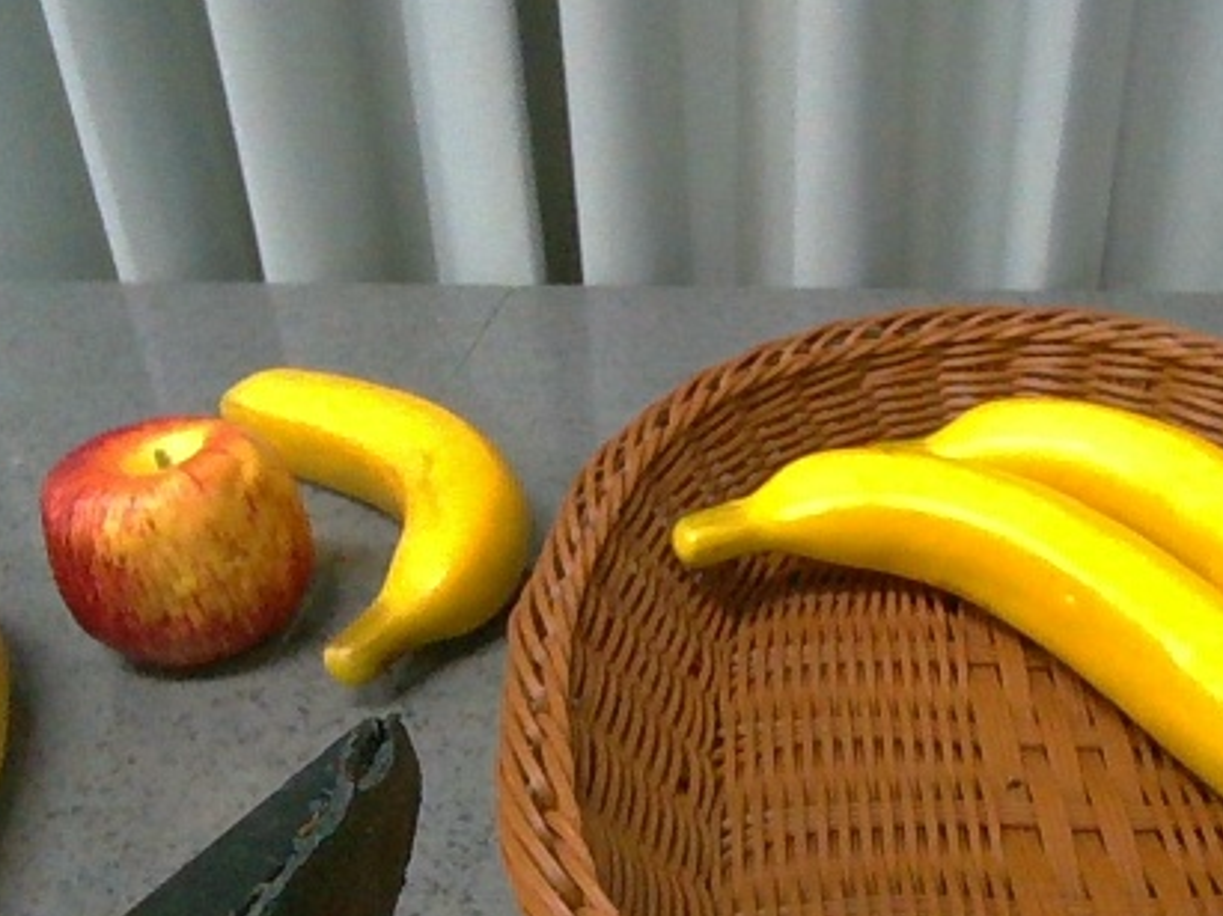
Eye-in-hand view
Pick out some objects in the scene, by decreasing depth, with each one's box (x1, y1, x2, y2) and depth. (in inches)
1. yellow banana: [220, 369, 533, 684], 14.1 in
2. red apple: [42, 416, 312, 669], 13.0 in

